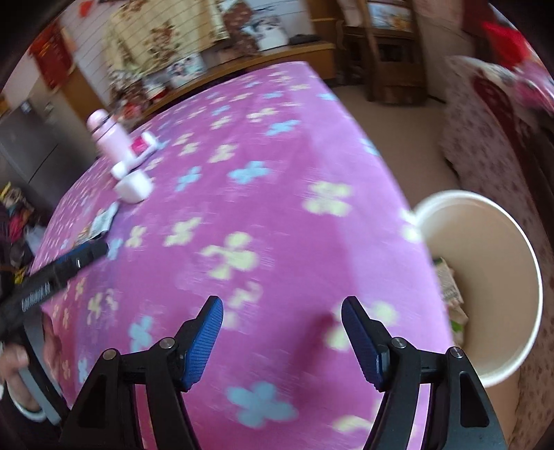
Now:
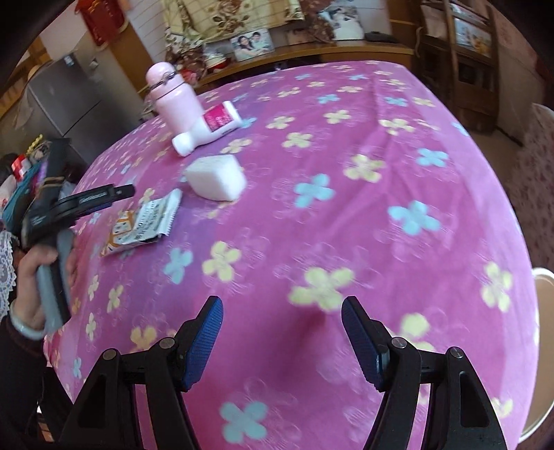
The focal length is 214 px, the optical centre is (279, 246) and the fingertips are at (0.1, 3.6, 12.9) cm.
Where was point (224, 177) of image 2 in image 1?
[134, 185]
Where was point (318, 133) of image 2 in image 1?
[204, 140]
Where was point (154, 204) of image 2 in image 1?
[101, 216]
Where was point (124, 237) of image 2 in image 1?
[82, 241]
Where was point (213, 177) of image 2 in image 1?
[127, 186]
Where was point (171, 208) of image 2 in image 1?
[110, 215]
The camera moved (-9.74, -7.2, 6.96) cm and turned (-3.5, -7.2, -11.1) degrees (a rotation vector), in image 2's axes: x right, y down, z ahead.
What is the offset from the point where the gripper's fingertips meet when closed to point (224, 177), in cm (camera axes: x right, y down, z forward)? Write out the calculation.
In image 1: (134, 185)
Lens distortion: too large to triangulate
Estimated depth ≈ 19.2 cm
Right of the camera ≈ -5.2 cm
Down from the camera ≈ -6.5 cm
Offset = (right, down, depth) - fingertips = (-5.2, -6.5, 19.2) - (0.1, 3.6, 12.9) = (-5.3, -10.1, 6.3) cm
If I closed now, would that point be between the fingertips? no
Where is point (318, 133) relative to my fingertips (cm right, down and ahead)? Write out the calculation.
In image 1: (204, 140)
Lens distortion: too large to triangulate
Estimated depth ≈ 23.7 cm
Right of the camera ≈ 4.8 cm
Down from the camera ≈ -14.0 cm
Offset = (right, down, depth) - fingertips = (4.8, -14.0, 23.7) - (0.1, 3.6, 12.9) = (4.7, -17.6, 10.8) cm
If I closed now, would that point be between the fingertips? no
